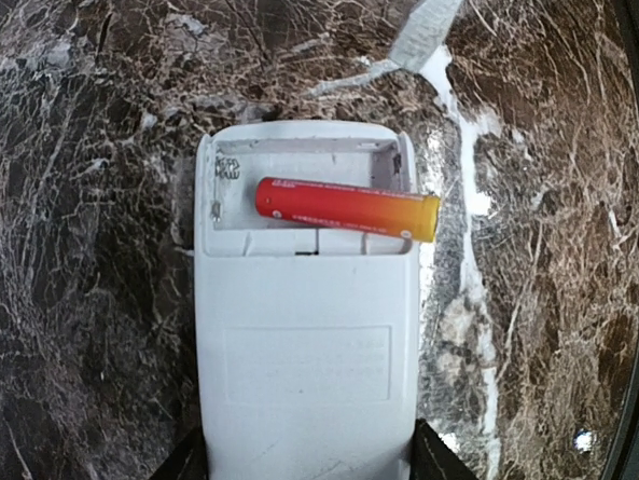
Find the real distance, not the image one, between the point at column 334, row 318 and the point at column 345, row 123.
about 4.7 centimeters
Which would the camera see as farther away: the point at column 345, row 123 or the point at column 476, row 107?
the point at column 476, row 107
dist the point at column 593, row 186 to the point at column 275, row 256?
about 12.3 centimeters
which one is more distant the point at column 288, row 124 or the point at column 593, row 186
the point at column 593, row 186
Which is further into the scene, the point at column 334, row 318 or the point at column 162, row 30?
the point at column 162, row 30
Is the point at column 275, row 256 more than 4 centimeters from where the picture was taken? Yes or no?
yes
